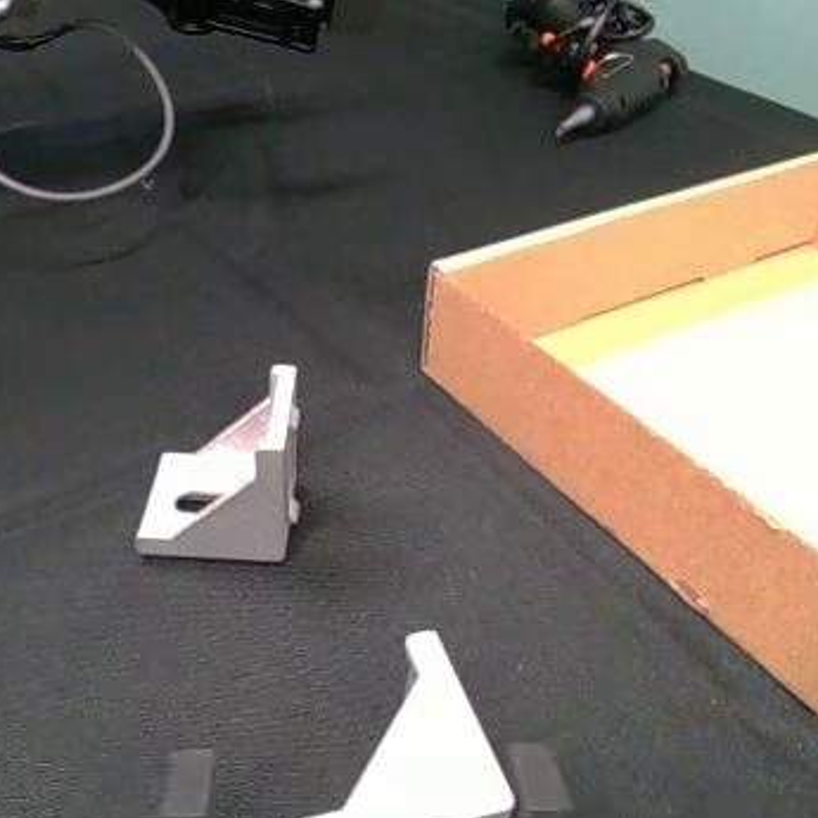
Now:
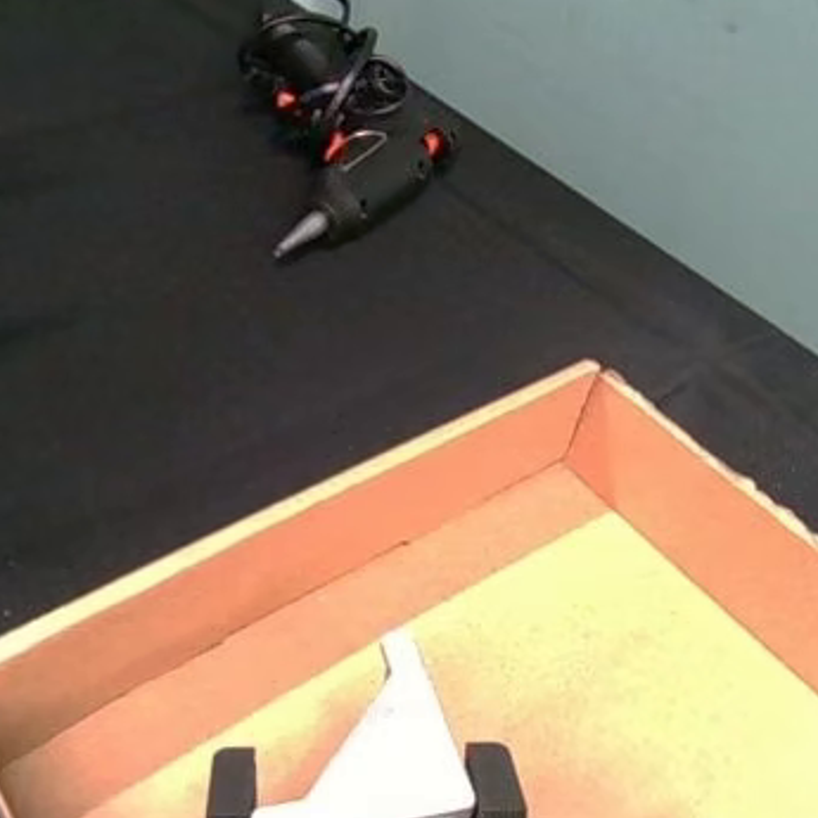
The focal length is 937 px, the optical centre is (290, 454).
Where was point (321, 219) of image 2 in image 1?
[590, 109]
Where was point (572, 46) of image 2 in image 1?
[746, 55]
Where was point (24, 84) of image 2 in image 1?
[330, 52]
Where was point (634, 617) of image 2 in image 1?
out of view
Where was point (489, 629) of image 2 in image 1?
[776, 324]
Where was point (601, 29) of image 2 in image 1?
[773, 37]
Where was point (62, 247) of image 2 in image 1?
[391, 136]
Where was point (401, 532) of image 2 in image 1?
[699, 267]
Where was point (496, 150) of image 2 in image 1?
[713, 84]
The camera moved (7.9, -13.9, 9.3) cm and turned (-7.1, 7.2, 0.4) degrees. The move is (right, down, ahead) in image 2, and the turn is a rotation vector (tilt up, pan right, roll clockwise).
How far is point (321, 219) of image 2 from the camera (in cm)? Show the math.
In image 1: (590, 109)
Lens distortion: small
Without the rotation = (590, 109) rotated by (7.1, -7.2, -0.4) degrees = (474, -18)
Parallax in y = -18 - 219 = -237 px
Pixels from centre = -18 - 454 = -472 px
Depth = (focal length * move down - pixels from centre * move ahead) / parallax = (937 * (-13.9) - (-472) * 9.3) / (-237) = (-13024.3 - (-4389.6)) / (-237) = -8634.7 / (-237) = 36.4 cm
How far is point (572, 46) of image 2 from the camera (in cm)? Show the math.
In image 1: (746, 55)
Lens distortion: small
Without the rotation = (746, 55) rotated by (7.1, -7.2, -0.4) degrees = (628, -68)
Parallax in y = -68 - 46 = -114 px
Pixels from centre = -68 - 454 = -522 px
Depth = (focal length * move down - pixels from centre * move ahead) / parallax = (937 * (-13.9) - (-522) * 9.3) / (-114) = (-13024.3 - (-4854.6)) / (-114) = -8169.7 / (-114) = 71.7 cm
